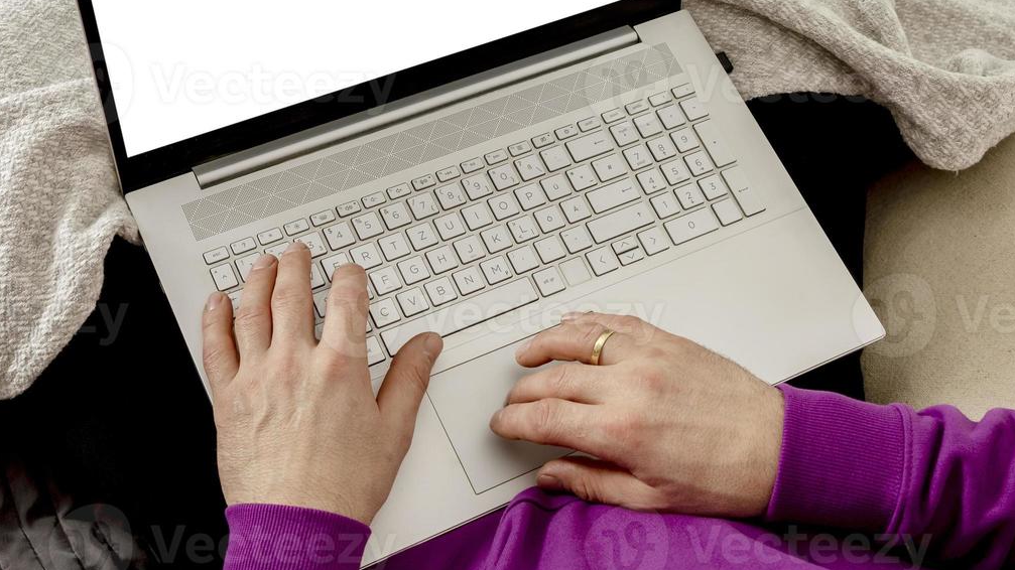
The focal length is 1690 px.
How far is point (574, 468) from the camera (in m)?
1.005
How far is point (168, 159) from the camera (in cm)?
106.2
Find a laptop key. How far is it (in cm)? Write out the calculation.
Location: (465, 313)
Edge pixels: (383, 341), (535, 286)
Size in the image = √((535 − 383)² + (341 − 286)²) = 162 px
Actual size ≈ 10.2 cm
Depth = focal length × actual size / size in the image = 1690 × 10.2 / 162 = 106.4 cm
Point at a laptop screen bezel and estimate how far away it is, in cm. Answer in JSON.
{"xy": [419, 74], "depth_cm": 111.4}
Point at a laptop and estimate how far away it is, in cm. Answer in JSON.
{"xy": [439, 42], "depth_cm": 111.3}
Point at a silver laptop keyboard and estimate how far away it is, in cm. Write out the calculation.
Location: (519, 220)
Edge pixels: (235, 300), (733, 158)
Size in the image = √((733 − 235)² + (300 − 158)²) = 518 px
Actual size ≈ 33.5 cm
Depth = focal length × actual size / size in the image = 1690 × 33.5 / 518 = 109.3 cm
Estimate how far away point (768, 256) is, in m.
1.104
